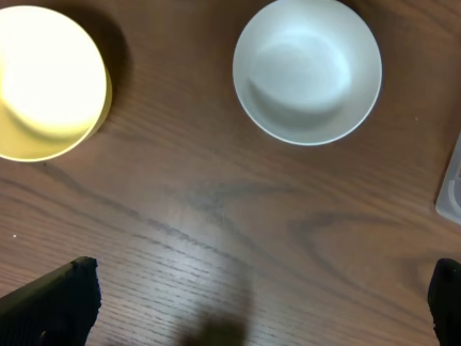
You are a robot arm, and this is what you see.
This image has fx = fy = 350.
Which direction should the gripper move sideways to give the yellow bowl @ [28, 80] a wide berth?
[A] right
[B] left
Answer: A
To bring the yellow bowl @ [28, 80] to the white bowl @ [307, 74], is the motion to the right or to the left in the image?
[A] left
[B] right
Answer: B
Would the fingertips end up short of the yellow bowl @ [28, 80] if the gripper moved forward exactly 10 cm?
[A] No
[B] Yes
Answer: B
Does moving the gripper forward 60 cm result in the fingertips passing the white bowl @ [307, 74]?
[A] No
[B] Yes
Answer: B
